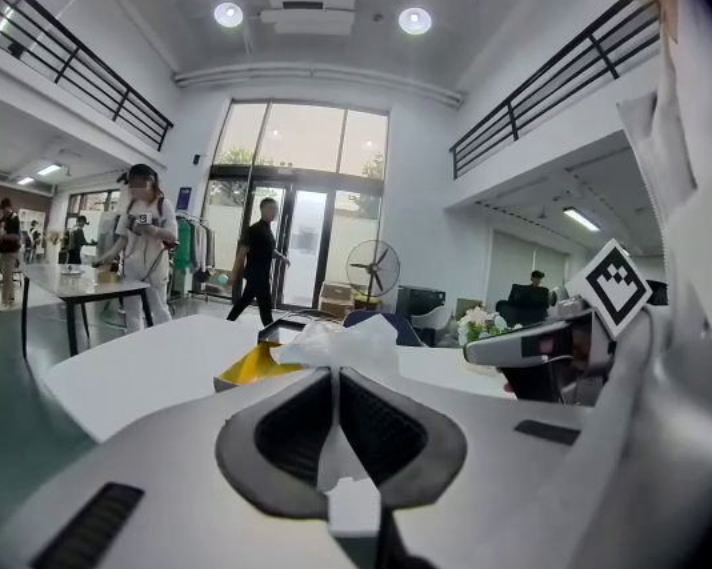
Please give distance of pixel (432, 268) from pixel (188, 292). I need it in centimetres. Just the number.
Answer: 465
What depth would a depth sensor at the camera report for pixel (280, 152)? I need it in centimetres. Just the number.
Answer: 331
How far do you reckon pixel (224, 169) is from pixel (280, 152)? I need it in centimetres. Just the number.
Answer: 119
Estimate the camera's range to pixel (438, 228). I need it in centimetres. Just the number.
Answer: 358
Estimate depth: pixel (188, 292). I need it in centimetres. Just the number.
Answer: 309
